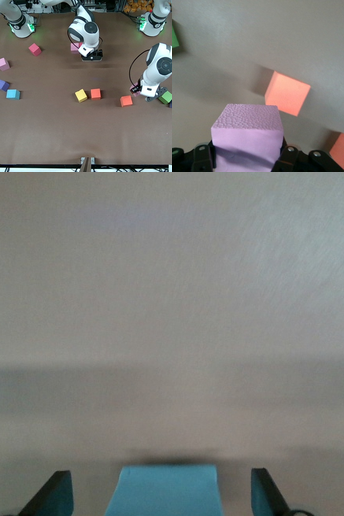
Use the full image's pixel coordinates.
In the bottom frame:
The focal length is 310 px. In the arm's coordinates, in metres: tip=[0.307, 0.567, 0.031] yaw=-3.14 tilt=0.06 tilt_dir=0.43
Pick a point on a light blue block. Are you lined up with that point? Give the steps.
Light blue block: at (163, 506)
Spot straight below the gripper: (169, 445)
Gap right in the picture ≈ 0.001 m
Gap up in the picture ≈ -0.012 m
Picture right, in the arm's axes = (cos(yaw), sin(yaw)) = (cos(-3.14), sin(-3.14)) = (-1.000, -0.002)
Picture up, in the arm's axes = (-sin(yaw), cos(yaw)) = (0.002, -1.000)
Move = gap right × picture right + gap up × picture up = 0.001 × (-1.000, -0.002) + (-0.012) × (0.002, -1.000) = (-0.001, 0.012) m
Goal = tip + move = (0.307, 0.567) + (-0.001, 0.012) = (0.306, 0.579) m
Length of the move = √((-0.001)² + 0.012²) = 0.012 m
Lined up (within 0.02 m)? 0.012 < 0.02, so yes
